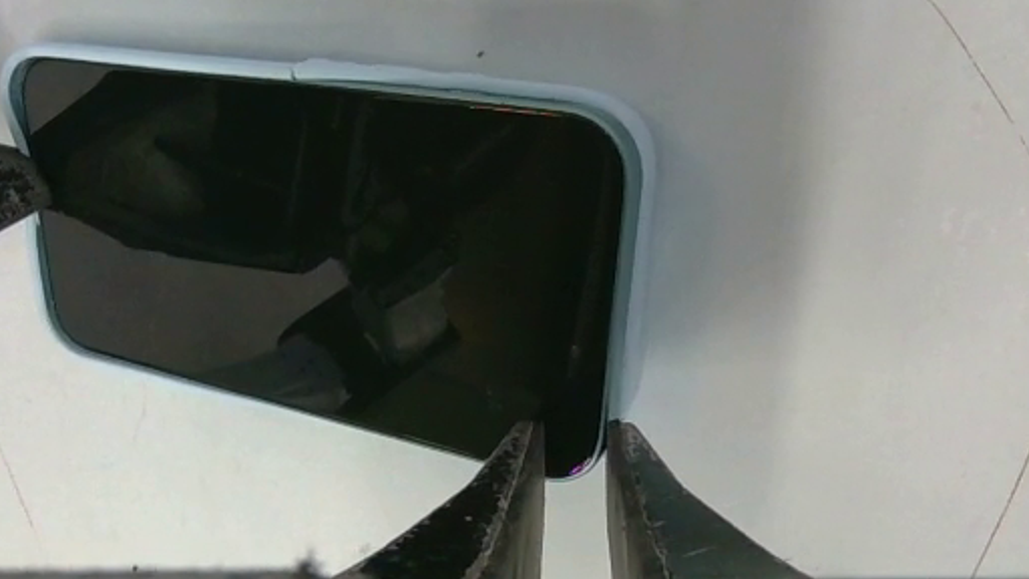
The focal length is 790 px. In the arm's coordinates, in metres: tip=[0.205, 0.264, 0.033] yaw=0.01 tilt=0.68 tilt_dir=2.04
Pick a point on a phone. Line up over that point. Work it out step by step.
Phone: pixel (386, 250)
Spot straight below the gripper: (592, 422)
Offset right in the image ≈ -0.043 m
Offset up in the image ≈ 0.032 m
Image right, in the arm's axes = (cos(yaw), sin(yaw)) = (cos(0.01), sin(0.01)) = (1.000, 0.010)
Image up, in the arm's axes = (-sin(yaw), cos(yaw)) = (-0.010, 1.000)
Move = offset right × image right + offset up × image up = -0.043 × (1.000, 0.010) + 0.032 × (-0.010, 1.000) = (-0.043, 0.032) m
Goal = tip + move = (0.205, 0.264) + (-0.043, 0.032) = (0.162, 0.296) m
Length of the move = √((-0.043)² + 0.032²) = 0.054 m
Lined up before the move (within 0.02 m)? 0.054 ≥ 0.02, so no
